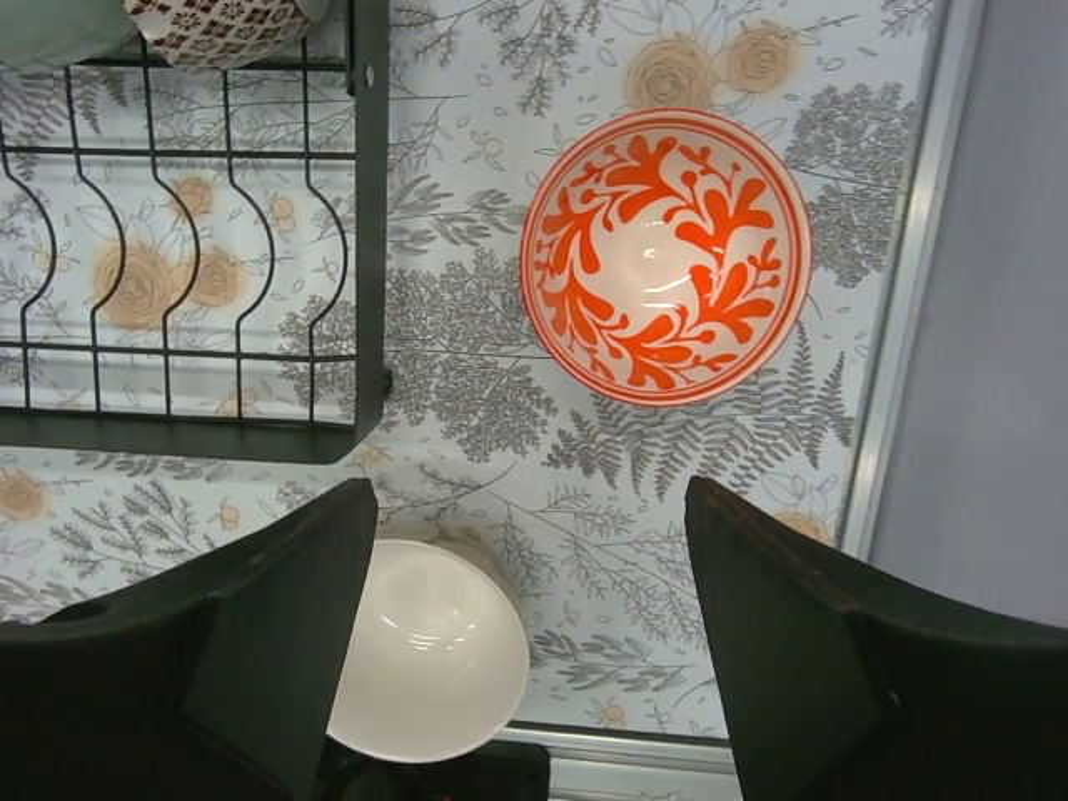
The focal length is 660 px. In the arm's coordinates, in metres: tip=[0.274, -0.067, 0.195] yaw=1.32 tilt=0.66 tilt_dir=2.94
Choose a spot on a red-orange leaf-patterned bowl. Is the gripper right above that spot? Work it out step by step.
Red-orange leaf-patterned bowl: at (664, 266)
Going straight down, the gripper lands at: (547, 369)
Error right in the picture ≈ 0.054 m
Error up in the picture ≈ 0.051 m
Picture right, in the arm's axes = (cos(yaw), sin(yaw)) = (cos(1.32), sin(1.32)) = (0.248, 0.969)
Picture up, in the arm's axes = (-sin(yaw), cos(yaw)) = (-0.969, 0.248)
Move = error right × picture right + error up × picture up = 0.054 × (0.248, 0.969) + 0.051 × (-0.969, 0.248) = (-0.036, 0.065) m
Target = tip + move = (0.274, -0.067) + (-0.036, 0.065) = (0.238, -0.002) m
Length of the move = √((-0.036)² + 0.065²) = 0.074 m
Lined up (within 0.02 m)? 0.074 ≥ 0.02, so no
